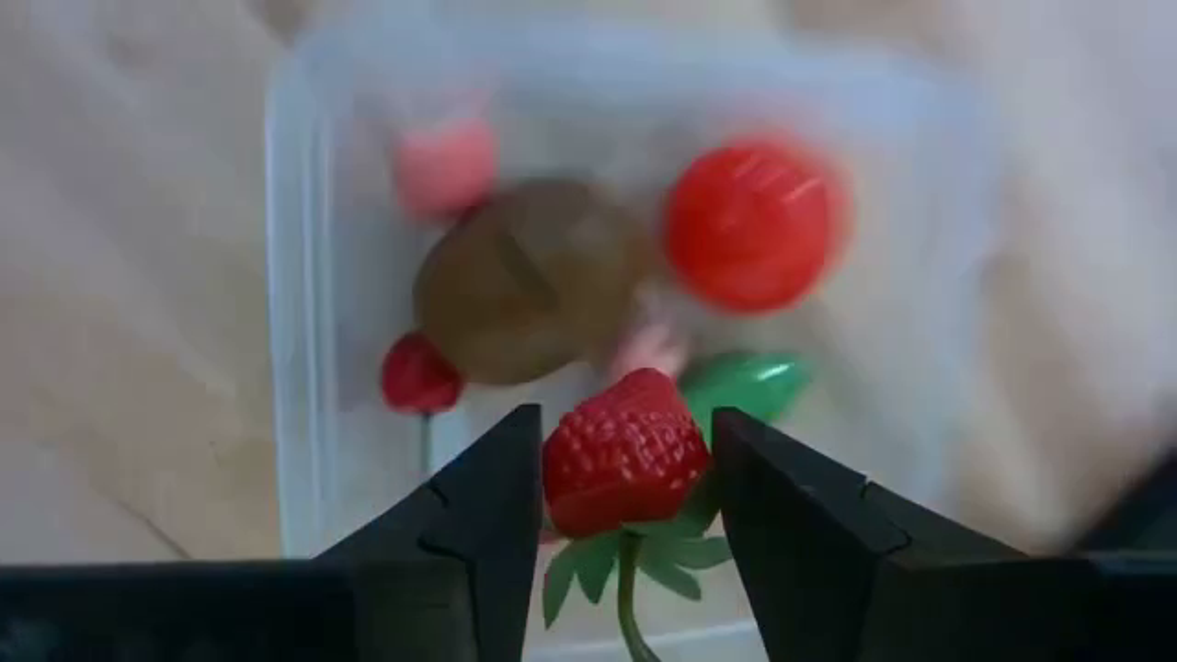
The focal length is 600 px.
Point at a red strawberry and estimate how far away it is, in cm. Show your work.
Location: (628, 460)
Edge pixels: (586, 401), (649, 519)
Size in pixels = sqrt((649 - 586)**2 + (519 - 401)**2) = 134 px
Real size ~ 2.3 cm
Depth = focal length * real size / size in pixels = 600 * 2.3 / 134 = 10.3 cm
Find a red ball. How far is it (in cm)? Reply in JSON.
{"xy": [758, 203], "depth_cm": 16.9}
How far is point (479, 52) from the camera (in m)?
0.19
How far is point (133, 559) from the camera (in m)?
0.20
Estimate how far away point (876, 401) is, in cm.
24.6
